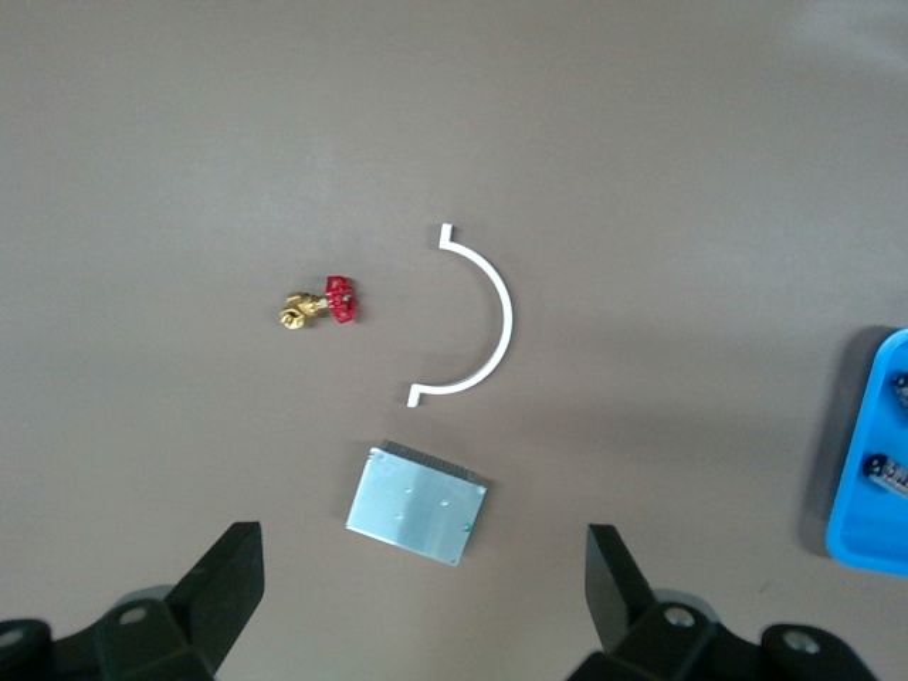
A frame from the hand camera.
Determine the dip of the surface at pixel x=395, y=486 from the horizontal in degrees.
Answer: About 1 degree.
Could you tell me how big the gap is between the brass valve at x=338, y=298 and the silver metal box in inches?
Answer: About 5.4 inches.
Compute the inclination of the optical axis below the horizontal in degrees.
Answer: About 82 degrees.
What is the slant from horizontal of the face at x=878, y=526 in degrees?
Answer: About 3 degrees.
